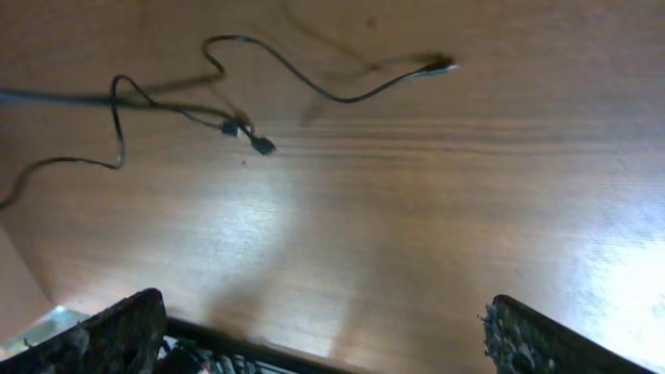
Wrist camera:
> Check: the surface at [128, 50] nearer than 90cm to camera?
yep
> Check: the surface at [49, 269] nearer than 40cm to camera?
nope
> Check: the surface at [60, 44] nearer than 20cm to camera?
nope
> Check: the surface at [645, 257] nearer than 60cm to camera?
yep
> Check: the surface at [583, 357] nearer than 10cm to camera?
yep
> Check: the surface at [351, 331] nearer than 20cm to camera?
nope
